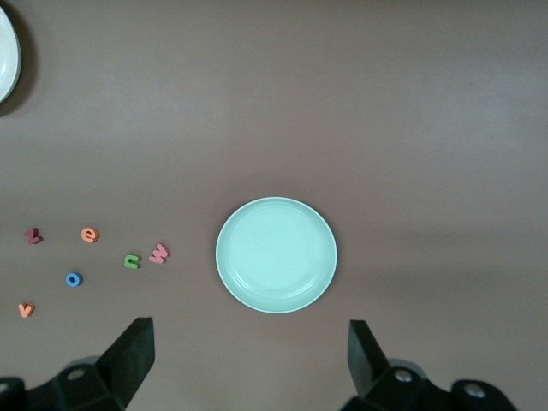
With the gripper as reference, the blue plate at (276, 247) sits to the right.
Along the gripper's pointing direction, the blue plate lies ahead of the fingertips by thirty-nine centimetres.
